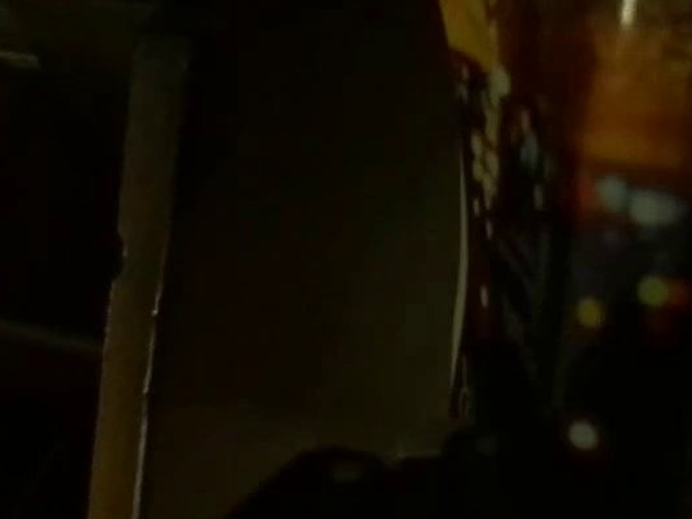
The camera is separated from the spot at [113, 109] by 375 mm.
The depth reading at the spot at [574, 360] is 121 mm.
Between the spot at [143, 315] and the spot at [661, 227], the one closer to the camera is the spot at [661, 227].
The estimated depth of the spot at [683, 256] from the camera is 109 mm.
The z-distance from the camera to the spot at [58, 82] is 375 mm.
